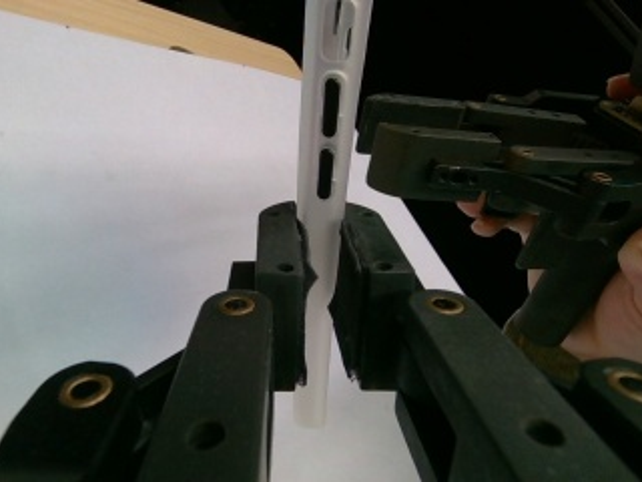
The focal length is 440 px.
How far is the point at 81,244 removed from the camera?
23.8cm

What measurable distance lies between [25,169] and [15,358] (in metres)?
0.112

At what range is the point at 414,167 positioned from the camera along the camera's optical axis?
0.489 ft

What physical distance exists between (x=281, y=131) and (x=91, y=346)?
32.5 centimetres

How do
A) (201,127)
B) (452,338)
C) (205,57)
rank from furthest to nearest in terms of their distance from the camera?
1. (205,57)
2. (201,127)
3. (452,338)

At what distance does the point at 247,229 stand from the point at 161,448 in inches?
12.15

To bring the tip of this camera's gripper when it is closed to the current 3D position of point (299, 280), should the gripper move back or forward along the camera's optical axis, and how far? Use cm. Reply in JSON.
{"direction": "back", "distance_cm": 3.1}

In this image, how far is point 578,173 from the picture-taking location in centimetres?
15.0

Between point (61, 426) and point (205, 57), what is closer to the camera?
point (61, 426)

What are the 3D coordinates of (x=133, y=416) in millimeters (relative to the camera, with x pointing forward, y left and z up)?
(57, 25, -24)

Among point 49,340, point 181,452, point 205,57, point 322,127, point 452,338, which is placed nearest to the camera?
point 181,452

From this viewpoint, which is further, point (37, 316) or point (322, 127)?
point (37, 316)

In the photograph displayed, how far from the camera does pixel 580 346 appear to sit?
217mm

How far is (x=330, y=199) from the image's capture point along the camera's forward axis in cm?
9.9

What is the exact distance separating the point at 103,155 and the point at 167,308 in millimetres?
115

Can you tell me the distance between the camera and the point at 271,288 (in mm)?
82

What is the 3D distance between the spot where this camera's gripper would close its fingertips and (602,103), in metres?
0.143

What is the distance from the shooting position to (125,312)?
23.7 cm

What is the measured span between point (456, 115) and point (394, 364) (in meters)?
0.122

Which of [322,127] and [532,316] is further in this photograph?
[532,316]

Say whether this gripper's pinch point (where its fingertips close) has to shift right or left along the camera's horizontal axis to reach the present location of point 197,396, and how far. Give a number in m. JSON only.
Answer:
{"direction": "left", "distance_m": 0.017}

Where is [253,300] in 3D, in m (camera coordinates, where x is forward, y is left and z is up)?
(0.076, 0.012, -0.010)

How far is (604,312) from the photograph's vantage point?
0.649ft

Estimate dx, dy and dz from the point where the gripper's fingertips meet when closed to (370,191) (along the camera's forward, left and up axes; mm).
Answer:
(448, -60, 69)

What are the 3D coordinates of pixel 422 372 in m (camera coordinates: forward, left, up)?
(0.070, -0.016, -0.021)

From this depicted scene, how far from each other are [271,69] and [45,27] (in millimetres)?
324

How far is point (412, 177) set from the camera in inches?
5.93
